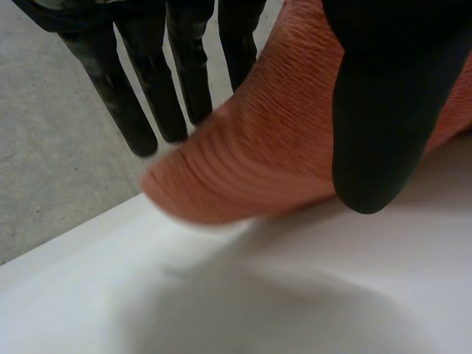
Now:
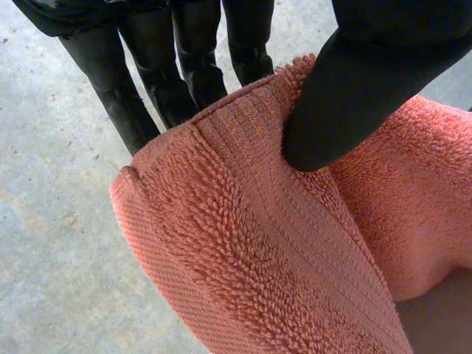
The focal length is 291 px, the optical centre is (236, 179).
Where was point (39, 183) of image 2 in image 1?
out of view
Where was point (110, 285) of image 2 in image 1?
out of view
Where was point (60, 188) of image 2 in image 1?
out of view
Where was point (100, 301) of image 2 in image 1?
out of view
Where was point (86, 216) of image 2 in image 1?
out of view
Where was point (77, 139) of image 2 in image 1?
out of view
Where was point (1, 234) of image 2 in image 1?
out of view
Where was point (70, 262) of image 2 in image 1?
out of view
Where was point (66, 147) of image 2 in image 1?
out of view
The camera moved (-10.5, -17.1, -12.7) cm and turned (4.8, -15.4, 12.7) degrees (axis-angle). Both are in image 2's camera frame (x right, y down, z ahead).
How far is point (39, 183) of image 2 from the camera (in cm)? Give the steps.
Same point in image 1: out of view, so can't triangulate
Depth by eye ~ 58.0 cm
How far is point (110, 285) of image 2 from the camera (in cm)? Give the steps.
Same point in image 1: out of view, so can't triangulate
Depth by eye ~ 59.2 cm
